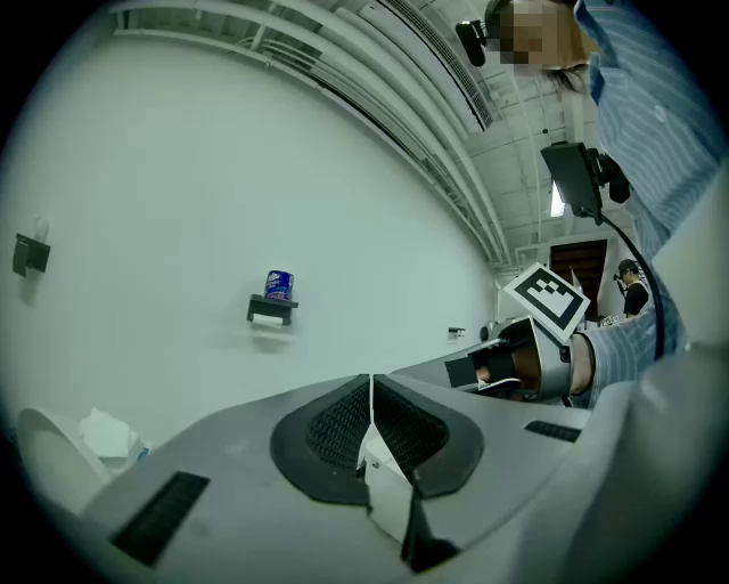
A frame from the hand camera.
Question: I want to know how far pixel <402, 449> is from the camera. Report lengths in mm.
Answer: 75

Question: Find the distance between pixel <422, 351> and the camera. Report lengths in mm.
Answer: 1323

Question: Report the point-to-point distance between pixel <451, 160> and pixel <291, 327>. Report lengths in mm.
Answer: 1863

